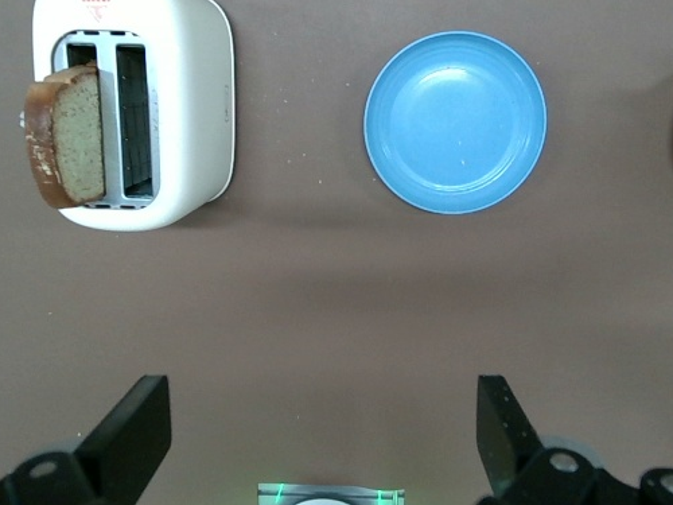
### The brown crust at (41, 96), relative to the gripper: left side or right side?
Left.

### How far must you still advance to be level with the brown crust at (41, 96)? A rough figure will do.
Approx. 218 mm.

